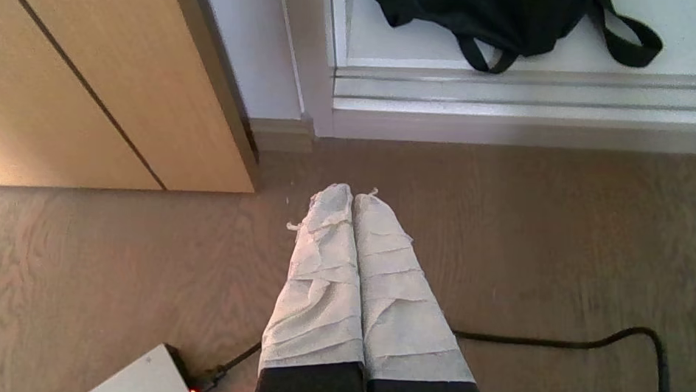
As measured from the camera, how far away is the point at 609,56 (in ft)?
2.648

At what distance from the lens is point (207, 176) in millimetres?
732

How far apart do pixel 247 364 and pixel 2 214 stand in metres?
0.521

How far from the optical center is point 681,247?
739 mm

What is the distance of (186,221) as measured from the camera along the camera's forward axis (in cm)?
76.9

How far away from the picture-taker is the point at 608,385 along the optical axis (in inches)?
25.58

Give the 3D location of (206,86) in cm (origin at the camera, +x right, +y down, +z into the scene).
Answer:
(-16.5, -12.7, 55.0)

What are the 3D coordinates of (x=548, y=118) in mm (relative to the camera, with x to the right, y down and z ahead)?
(302, -117, 766)

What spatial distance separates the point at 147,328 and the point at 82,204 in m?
0.262

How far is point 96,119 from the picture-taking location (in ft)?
1.994

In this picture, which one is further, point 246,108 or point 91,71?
point 246,108

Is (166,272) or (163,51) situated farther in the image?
(166,272)

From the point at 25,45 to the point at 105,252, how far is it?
1.183 ft

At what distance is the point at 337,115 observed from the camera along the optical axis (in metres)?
0.794

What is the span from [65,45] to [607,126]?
0.754m

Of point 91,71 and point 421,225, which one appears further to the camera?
point 421,225

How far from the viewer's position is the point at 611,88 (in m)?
0.779

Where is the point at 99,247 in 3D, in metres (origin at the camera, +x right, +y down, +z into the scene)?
(-0.411, 0.084, 0.748)

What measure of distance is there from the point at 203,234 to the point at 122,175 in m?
0.159

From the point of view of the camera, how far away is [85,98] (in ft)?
1.878

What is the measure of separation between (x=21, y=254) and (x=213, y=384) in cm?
41.2
